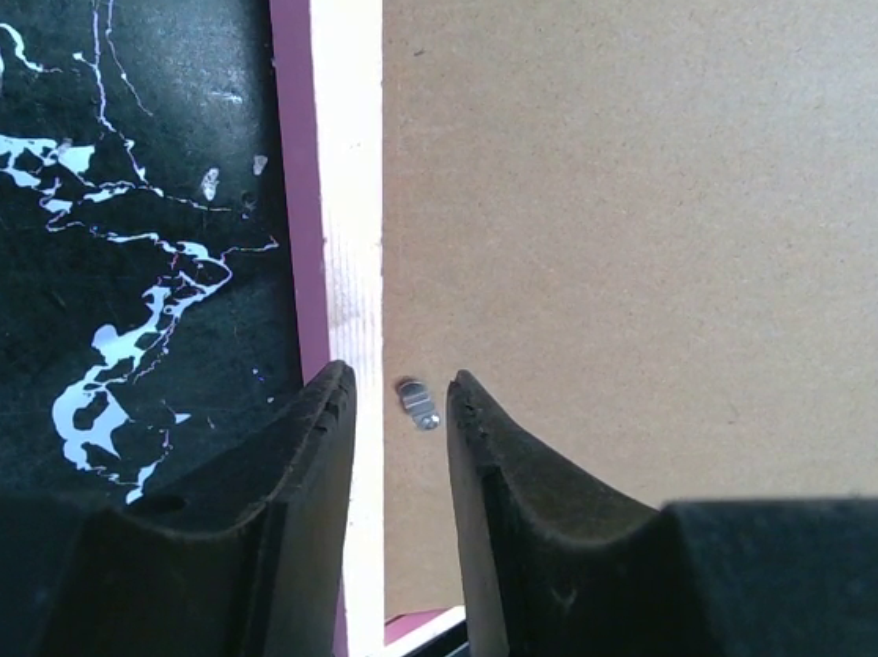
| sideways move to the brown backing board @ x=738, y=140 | right: 9.5 cm |
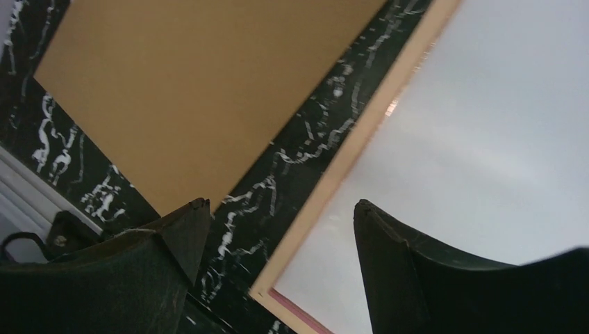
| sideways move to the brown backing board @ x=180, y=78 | left: 11.4 cm |
